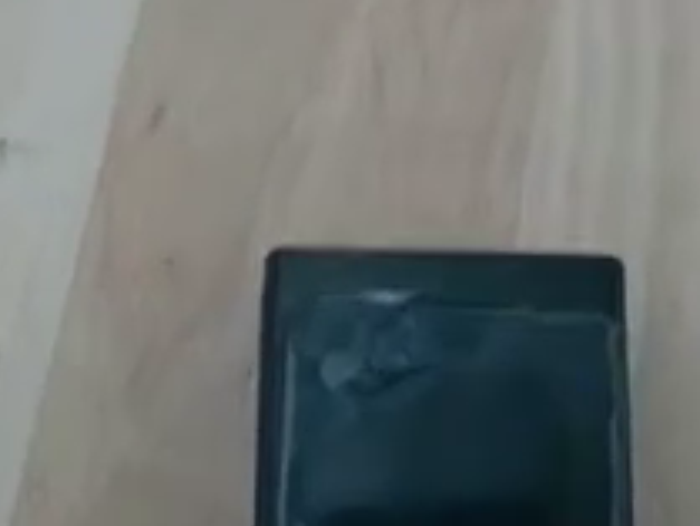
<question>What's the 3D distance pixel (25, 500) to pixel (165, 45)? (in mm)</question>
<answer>That's roughly 52 millimetres.</answer>
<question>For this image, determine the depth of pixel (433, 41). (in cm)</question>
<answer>12.2 centimetres, roughly.</answer>
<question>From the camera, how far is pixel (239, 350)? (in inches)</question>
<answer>Roughly 4.4 inches.</answer>
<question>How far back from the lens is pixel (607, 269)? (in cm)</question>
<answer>It's roughly 10.0 centimetres from the lens.</answer>
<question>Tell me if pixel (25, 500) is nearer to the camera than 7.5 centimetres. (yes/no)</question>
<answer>no</answer>
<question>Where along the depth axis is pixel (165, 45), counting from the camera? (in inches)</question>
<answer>The depth is 4.8 inches.</answer>
